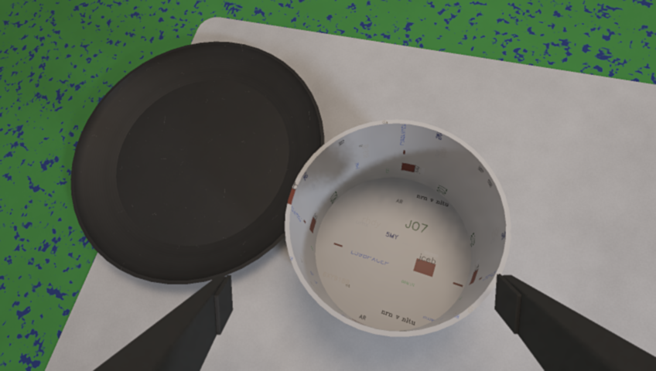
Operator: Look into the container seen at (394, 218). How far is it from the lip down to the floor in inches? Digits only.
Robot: 2.8
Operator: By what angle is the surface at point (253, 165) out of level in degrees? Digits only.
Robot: 0
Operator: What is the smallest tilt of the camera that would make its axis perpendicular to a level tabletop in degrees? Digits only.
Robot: 21
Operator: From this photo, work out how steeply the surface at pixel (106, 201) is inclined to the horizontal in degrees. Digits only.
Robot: 20
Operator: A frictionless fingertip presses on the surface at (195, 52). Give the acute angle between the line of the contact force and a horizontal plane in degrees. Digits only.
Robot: 57
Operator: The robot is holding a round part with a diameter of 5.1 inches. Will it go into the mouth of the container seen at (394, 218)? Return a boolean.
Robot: False
